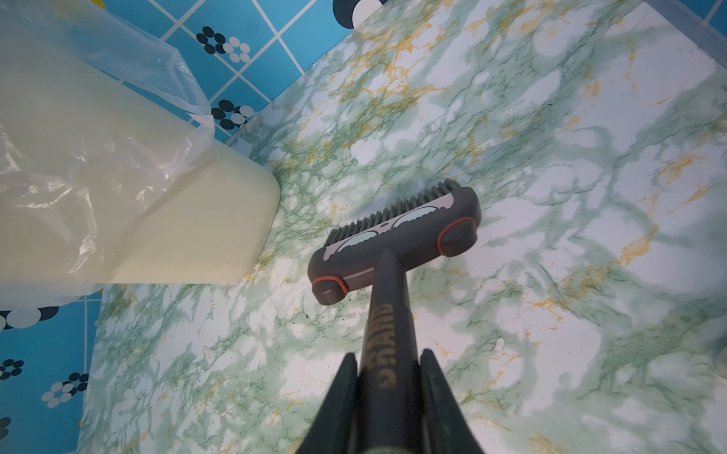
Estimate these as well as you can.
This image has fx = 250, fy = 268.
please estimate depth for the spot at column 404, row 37 I'd say 37.0 cm.
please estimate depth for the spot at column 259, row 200 I'd say 37.2 cm.
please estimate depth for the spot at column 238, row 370 I'd say 36.2 cm.
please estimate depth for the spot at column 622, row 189 I'd say 21.2 cm.
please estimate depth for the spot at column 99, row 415 I'd say 50.4 cm.
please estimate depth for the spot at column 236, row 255 I'd say 37.2 cm.
